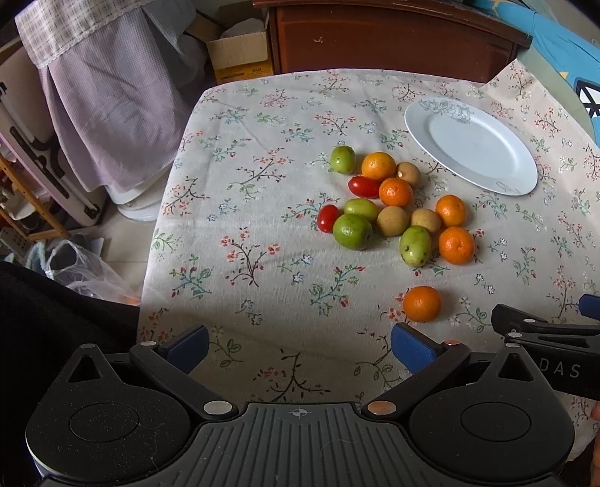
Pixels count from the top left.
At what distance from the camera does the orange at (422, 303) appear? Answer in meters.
0.18 m
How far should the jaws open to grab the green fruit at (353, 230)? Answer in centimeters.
3 cm
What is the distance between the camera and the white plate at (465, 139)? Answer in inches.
12 in
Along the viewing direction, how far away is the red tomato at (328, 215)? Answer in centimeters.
24 cm
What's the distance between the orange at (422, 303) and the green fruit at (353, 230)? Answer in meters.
0.08 m
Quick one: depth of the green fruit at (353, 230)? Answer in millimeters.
217 mm
